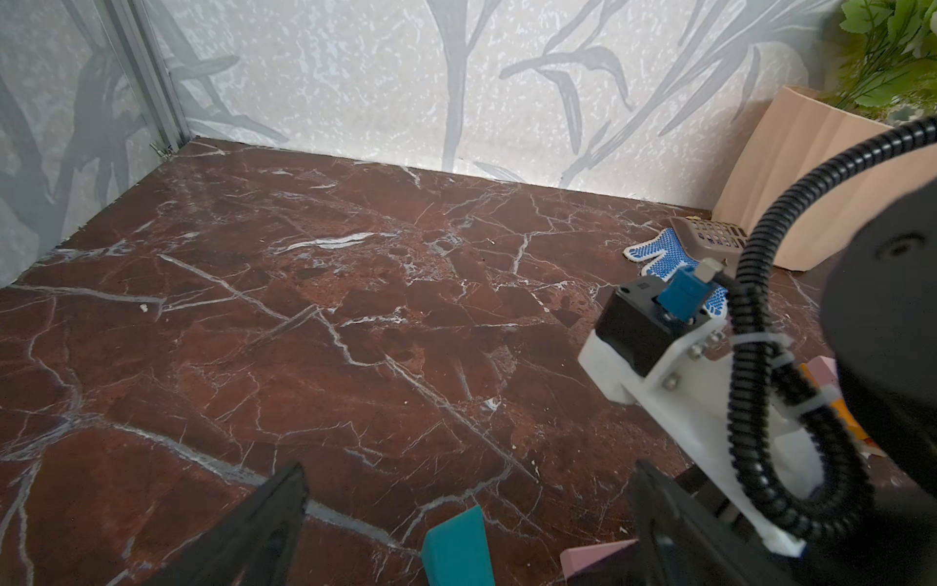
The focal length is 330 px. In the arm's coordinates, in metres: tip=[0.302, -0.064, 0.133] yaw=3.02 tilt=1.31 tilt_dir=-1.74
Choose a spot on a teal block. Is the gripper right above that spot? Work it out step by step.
Teal block: pixel (459, 551)
Where the gripper would land: (428, 562)
Error right in the image ≈ 0.015 m
Error up in the image ≈ 0.005 m
Image right, in the arm's axes = (cos(yaw), sin(yaw)) = (cos(3.02), sin(3.02)) = (-0.993, 0.121)
Image up, in the arm's axes = (-sin(yaw), cos(yaw)) = (-0.121, -0.993)
Move = error right × image right + error up × image up = 0.015 × (-0.993, 0.121) + 0.005 × (-0.121, -0.993) = (-0.015, -0.003) m
Goal = tip + move = (0.302, -0.064) + (-0.015, -0.003) = (0.287, -0.067) m
Distance to move = √((-0.015)² + (-0.003)²) = 0.015 m
Lined up (within 0.02 m)? 0.015 < 0.02, so yes
